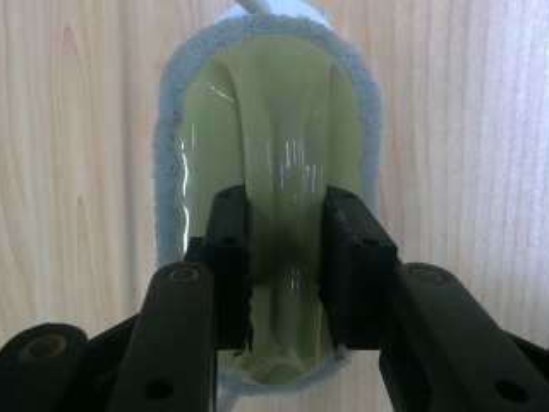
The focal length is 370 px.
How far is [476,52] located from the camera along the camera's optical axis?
151mm

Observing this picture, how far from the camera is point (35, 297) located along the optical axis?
0.241 metres

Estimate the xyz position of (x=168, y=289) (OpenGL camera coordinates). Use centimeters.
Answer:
(-2.0, -1.6, -6.9)

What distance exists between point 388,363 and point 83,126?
0.669ft

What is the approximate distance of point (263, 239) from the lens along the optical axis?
0.313 feet

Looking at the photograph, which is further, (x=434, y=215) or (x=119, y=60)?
(x=119, y=60)

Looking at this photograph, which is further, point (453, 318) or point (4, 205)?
point (4, 205)

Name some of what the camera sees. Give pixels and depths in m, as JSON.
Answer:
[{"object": "pale wooden table", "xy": [14, 172], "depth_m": 0.230}]

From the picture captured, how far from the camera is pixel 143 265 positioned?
0.210 metres

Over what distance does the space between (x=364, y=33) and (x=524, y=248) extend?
110 mm

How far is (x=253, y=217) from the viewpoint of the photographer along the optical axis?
9.6cm

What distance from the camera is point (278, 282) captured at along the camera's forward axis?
0.313 feet

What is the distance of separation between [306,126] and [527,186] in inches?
4.20

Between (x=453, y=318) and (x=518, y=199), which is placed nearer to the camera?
(x=453, y=318)

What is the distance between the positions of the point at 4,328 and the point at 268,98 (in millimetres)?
277

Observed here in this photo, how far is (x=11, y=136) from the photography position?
0.227m

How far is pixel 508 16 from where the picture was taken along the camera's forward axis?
0.146 m

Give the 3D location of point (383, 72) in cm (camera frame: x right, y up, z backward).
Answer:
(4.6, 5.6, -16.1)
